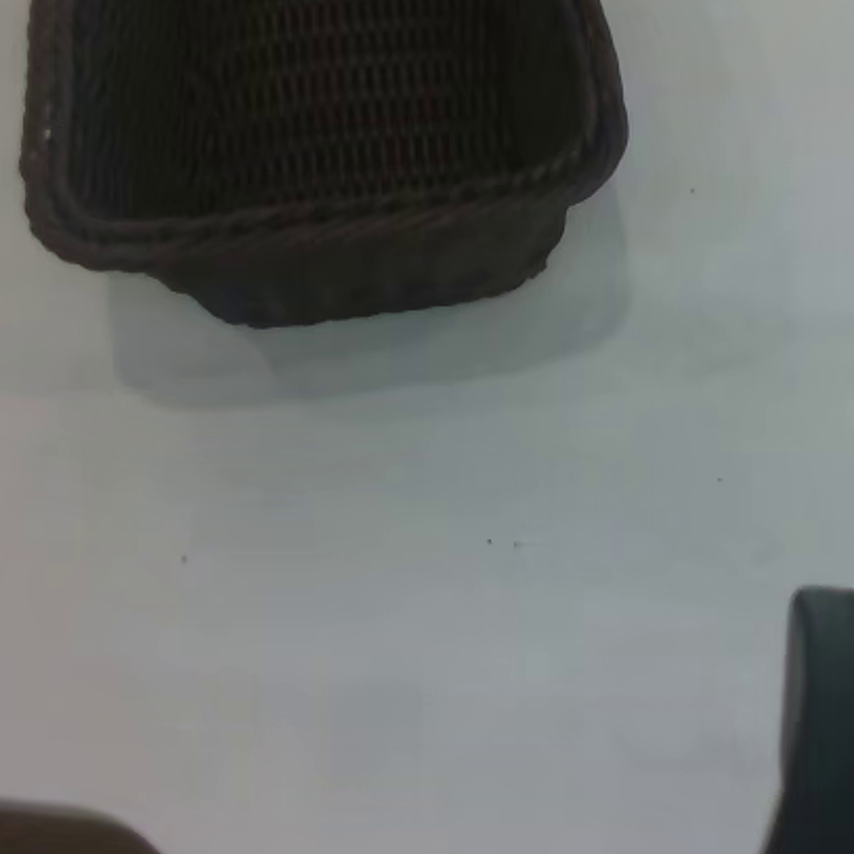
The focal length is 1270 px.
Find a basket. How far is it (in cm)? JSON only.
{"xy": [322, 82], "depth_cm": 55.5}
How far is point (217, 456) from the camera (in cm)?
47.6
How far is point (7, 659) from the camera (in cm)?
43.4
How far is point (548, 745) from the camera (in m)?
0.425
